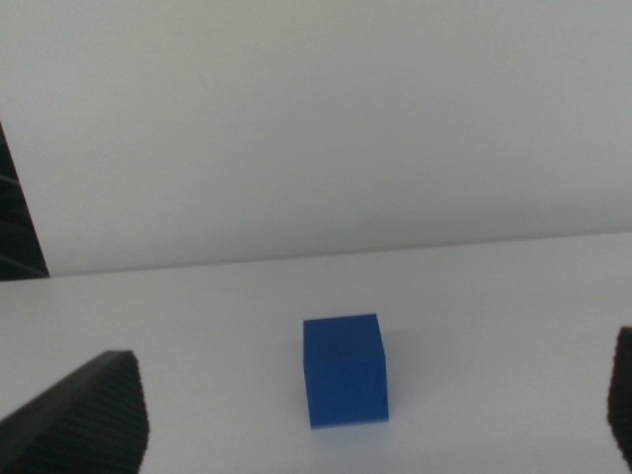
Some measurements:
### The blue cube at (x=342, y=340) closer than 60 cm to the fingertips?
yes

